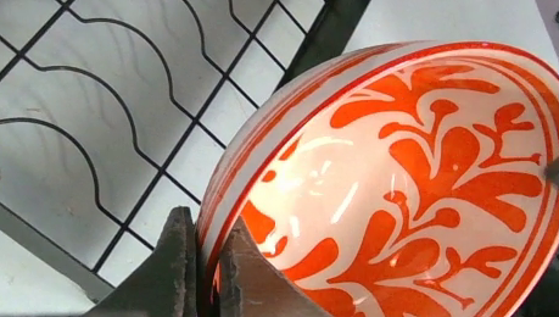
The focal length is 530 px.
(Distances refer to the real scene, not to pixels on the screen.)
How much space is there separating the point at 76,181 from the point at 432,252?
16.4cm

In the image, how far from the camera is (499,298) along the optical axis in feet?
0.551

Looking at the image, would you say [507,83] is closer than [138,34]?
Yes

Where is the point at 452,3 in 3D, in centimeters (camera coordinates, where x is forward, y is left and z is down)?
(50.4, -15.8, -14.4)

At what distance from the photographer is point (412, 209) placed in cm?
17.8

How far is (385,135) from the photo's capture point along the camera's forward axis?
0.544 feet

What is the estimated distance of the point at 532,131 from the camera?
0.506 feet

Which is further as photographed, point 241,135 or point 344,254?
point 344,254

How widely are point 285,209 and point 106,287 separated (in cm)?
8.3

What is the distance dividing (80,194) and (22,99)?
53 millimetres

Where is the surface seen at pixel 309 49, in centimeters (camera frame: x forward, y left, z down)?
(34.4, -1.9, -7.1)

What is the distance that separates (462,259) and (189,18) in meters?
0.199

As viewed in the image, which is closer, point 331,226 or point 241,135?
point 241,135

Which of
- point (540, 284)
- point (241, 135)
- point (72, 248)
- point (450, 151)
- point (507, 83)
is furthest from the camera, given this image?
point (540, 284)

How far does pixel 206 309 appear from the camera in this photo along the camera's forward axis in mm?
90

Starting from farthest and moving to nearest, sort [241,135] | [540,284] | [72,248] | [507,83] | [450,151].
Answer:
[540,284] > [72,248] > [450,151] > [507,83] > [241,135]

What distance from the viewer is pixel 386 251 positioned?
0.181 meters

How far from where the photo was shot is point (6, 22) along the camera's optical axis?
23.3 centimetres

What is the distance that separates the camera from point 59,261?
0.676 ft

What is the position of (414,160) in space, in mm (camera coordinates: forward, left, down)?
(171, -42, 1)

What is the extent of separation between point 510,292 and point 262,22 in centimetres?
21.8

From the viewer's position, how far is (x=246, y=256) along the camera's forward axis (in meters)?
0.105

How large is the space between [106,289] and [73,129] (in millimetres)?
87
